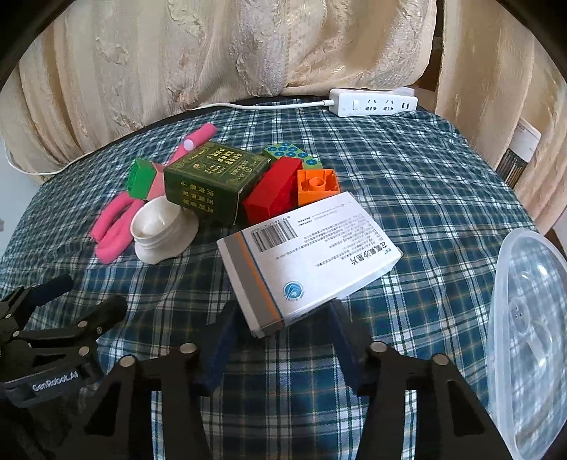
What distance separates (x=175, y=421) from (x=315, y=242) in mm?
115

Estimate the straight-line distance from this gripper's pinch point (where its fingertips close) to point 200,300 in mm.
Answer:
58

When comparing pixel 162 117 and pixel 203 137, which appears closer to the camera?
pixel 203 137

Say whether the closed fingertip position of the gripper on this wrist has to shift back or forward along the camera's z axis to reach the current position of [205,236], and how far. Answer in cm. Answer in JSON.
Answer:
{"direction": "forward", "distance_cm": 3.7}

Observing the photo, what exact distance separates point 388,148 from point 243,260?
0.232 m

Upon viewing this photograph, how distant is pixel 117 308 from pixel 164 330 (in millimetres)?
44

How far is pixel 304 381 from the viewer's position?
105 mm

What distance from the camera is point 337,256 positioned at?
4.94 inches

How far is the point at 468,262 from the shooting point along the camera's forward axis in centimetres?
13.6

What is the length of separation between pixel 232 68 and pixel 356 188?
0.319m

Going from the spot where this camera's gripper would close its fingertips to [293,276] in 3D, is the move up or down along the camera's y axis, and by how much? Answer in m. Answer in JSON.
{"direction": "up", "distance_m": 0.021}

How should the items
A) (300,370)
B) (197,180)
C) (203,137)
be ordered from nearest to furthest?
(300,370) < (197,180) < (203,137)

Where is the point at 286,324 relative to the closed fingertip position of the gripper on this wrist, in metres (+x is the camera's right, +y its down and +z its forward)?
(0.000, 0.005, -0.015)

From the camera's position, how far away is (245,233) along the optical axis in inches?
5.38

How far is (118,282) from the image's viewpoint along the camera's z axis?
0.480 ft

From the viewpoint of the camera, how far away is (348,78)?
25.7cm

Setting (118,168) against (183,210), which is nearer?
(183,210)

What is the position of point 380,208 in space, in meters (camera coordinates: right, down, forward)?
(0.081, -0.035, 0.173)

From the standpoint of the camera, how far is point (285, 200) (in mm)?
159

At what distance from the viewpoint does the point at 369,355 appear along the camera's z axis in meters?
0.071

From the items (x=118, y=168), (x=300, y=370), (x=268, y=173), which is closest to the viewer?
(x=300, y=370)

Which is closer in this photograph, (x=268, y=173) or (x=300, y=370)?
(x=300, y=370)

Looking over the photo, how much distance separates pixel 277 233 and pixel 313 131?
0.654 ft

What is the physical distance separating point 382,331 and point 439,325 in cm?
4.5

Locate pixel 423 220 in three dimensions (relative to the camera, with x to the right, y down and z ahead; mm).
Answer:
(121, -25, 163)

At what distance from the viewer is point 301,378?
106 mm

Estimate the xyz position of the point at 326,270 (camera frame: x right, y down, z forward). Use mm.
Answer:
(23, 12, 121)
